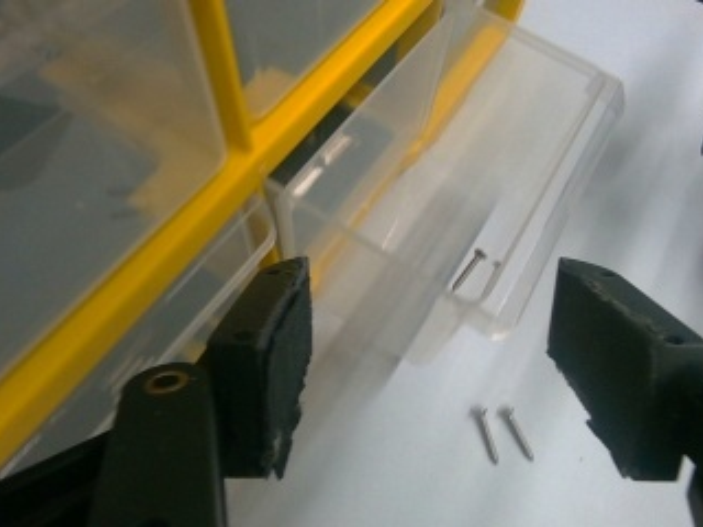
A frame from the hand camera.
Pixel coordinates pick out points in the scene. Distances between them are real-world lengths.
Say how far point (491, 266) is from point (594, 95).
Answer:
10.5 centimetres
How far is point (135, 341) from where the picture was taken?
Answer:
12.3 centimetres
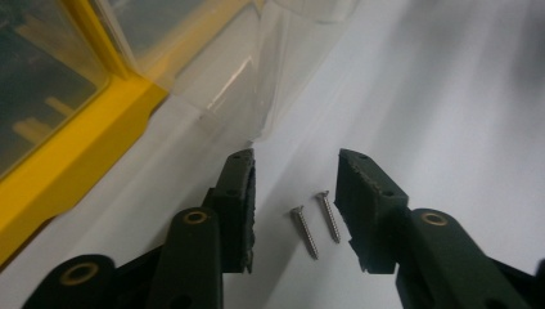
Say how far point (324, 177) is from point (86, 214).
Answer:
11.5 centimetres
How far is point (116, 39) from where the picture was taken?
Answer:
10.9 centimetres
